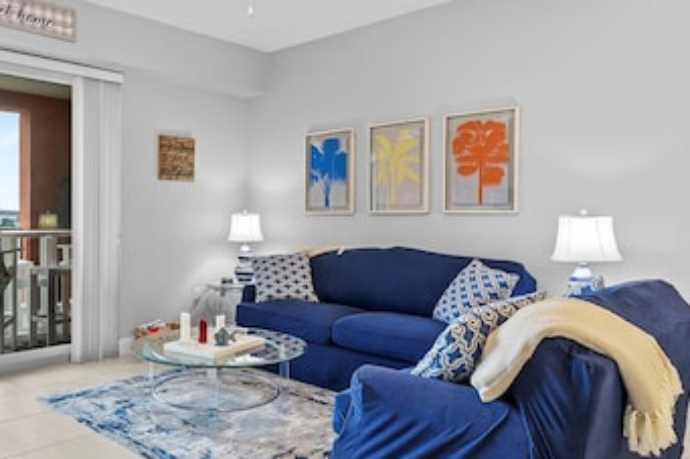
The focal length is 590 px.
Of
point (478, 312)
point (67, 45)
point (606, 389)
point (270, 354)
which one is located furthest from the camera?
point (67, 45)

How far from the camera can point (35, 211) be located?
4371mm

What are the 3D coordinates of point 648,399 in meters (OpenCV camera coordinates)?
(0.85, 0.49, 1.93)

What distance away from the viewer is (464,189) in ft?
15.2

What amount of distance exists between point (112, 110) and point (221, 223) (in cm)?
157

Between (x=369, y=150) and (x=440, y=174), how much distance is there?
67 cm

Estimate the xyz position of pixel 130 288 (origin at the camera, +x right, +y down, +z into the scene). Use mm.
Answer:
(-1849, 506, 4856)

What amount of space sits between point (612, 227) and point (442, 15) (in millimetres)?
1979

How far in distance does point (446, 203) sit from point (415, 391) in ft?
8.89

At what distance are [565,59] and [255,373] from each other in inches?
118

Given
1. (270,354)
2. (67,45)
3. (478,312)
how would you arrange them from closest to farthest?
(478,312) → (270,354) → (67,45)

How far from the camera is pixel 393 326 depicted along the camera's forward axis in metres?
3.88

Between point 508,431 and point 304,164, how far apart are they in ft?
12.5

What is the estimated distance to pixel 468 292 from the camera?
4003mm

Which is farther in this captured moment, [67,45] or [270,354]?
[67,45]

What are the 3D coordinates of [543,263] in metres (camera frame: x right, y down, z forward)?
(1.28, 0.23, 4.33)

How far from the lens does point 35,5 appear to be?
12.4ft

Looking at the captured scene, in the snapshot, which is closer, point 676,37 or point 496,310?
point 496,310

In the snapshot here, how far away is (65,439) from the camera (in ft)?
9.58

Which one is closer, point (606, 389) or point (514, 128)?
point (606, 389)

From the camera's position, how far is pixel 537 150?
4335mm

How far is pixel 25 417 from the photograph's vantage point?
3184 mm

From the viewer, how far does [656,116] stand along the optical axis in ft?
12.9
